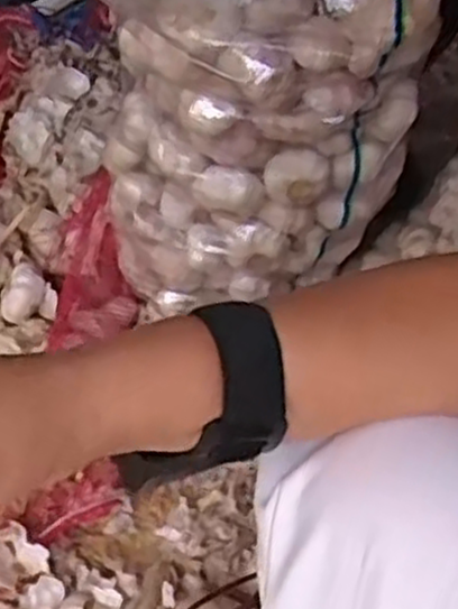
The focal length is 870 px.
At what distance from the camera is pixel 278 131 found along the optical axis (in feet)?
2.401

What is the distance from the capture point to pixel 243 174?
76.3cm

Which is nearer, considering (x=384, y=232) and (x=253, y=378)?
(x=253, y=378)

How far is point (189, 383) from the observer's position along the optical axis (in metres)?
0.329

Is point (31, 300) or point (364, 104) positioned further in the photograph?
point (31, 300)

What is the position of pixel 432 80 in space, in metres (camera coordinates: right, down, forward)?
(0.321, -0.356, 1.395)

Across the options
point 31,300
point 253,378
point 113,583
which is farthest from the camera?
point 31,300

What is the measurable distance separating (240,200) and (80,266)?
24.8cm

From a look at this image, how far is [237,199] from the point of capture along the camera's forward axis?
0.777 meters

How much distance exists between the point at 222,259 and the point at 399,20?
10.69 inches

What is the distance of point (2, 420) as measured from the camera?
0.295 metres

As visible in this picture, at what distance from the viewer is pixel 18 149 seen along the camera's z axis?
3.457 ft

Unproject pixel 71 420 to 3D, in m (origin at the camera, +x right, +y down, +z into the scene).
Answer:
(-0.056, 0.041, 0.305)

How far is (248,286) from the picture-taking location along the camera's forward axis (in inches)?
34.04

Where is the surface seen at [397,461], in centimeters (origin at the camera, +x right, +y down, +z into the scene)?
(6.6, 6.2, 34.8)

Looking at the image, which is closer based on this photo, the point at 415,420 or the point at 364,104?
the point at 415,420

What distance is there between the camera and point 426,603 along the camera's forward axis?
0.333 meters

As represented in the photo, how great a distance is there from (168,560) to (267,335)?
520 millimetres

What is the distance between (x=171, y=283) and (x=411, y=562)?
55.2 cm

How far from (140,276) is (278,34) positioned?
0.313 m

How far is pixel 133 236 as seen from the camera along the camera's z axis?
872 mm

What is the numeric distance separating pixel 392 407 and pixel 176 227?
0.507 metres

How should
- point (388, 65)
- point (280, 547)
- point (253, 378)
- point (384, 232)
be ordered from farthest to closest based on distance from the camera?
point (384, 232) > point (388, 65) > point (280, 547) > point (253, 378)
